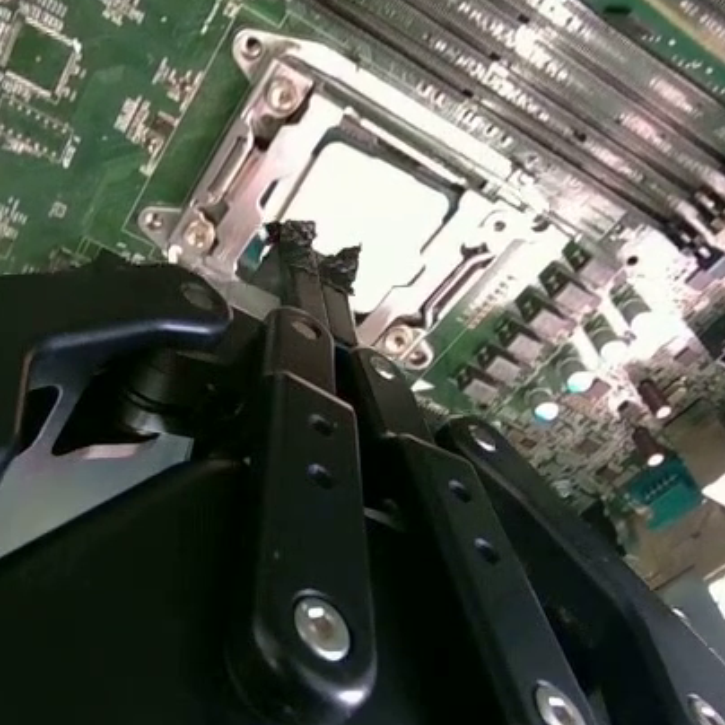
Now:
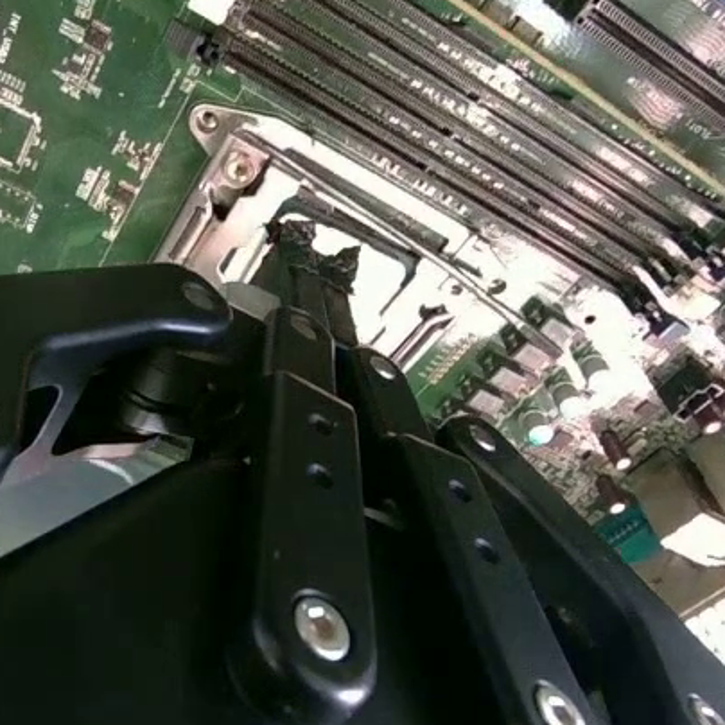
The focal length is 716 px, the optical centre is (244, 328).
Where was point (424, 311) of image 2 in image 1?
[465, 250]
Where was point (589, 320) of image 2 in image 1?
[631, 261]
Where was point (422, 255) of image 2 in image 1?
[465, 189]
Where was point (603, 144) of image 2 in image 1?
[654, 71]
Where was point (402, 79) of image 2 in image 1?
[450, 3]
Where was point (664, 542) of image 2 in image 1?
[706, 492]
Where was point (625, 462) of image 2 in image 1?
[665, 410]
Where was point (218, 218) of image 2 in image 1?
[259, 148]
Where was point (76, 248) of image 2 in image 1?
[112, 184]
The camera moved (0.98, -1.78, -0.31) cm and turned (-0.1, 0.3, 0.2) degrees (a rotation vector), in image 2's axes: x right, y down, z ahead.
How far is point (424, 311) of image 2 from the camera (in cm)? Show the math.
Same point in image 1: (465, 250)
Lens distortion: small
With the camera's turn undone = (465, 250) rotated by (0.1, -0.3, -0.2) degrees = (461, 248)
Parallax in y = 248 − 311 = -63 px
Pixels from centre = 248 − 328 = -80 px
Depth = (focal length × move down − pixels from centre × move ahead) / parallax = (716 × (-1.78) − (-80) × (-0.31)) / (-63) = (-1274.48 − 24.8) / (-63) = -1299.28 / (-63) = 20.6 cm
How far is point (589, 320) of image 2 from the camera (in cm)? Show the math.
Same point in image 1: (631, 261)
Lens distortion: small
With the camera's turn undone = (631, 261) rotated by (0.1, -0.3, -0.2) degrees = (626, 259)
Parallax in y = 259 − 320 = -61 px
Pixels from centre = 259 − 328 = -69 px
Depth = (focal length × move down − pixels from centre × move ahead) / parallax = (716 × (-1.78) − (-69) × (-0.31)) / (-61) = (-1274.48 − 21.39) / (-61) = -1295.87 / (-61) = 21.2 cm
